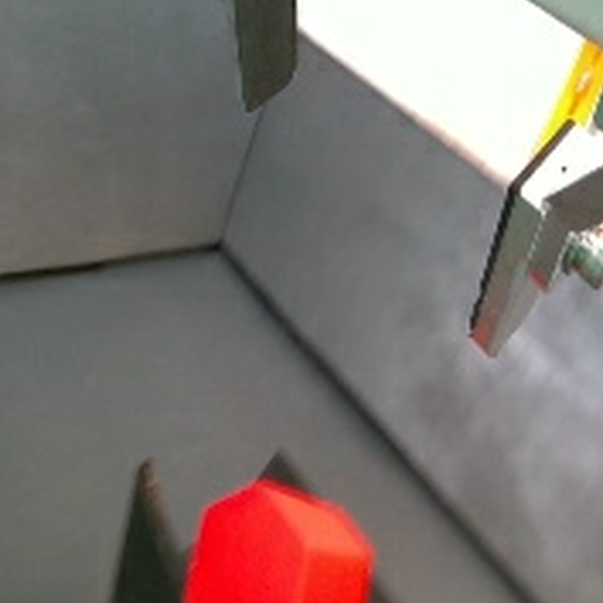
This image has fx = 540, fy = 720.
[INFO] the spot at (124,168) range from camera (centimetres): 45.2
[INFO] line length the spot at (15,223) to the spot at (482,216) (centimetres): 36.9
[INFO] viewer distance to the spot at (482,216) (centimetres): 46.1
[INFO] real distance the spot at (124,168) to the spot at (25,441) (centimetres): 20.2
[INFO] camera proximity the spot at (182,270) vs the spot at (25,441): spot at (25,441)
[INFO] viewer distance to the spot at (15,223) (centimetres): 38.7
